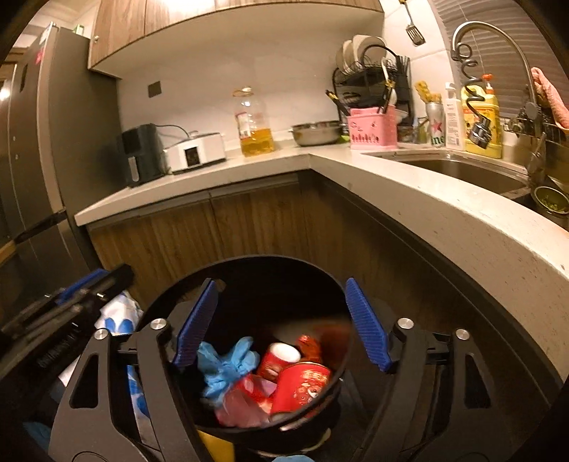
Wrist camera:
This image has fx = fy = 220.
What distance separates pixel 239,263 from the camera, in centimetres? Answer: Estimated at 28.5 centimetres.
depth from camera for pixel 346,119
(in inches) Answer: It's about 44.0 inches away.
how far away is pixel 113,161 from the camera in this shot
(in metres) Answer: The depth is 0.899 metres.
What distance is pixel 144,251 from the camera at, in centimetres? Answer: The camera is 71.0 centimetres from pixel 144,251.
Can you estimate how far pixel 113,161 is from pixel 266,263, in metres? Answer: Straight line: 1.186 metres.
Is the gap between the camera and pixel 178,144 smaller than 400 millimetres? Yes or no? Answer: No
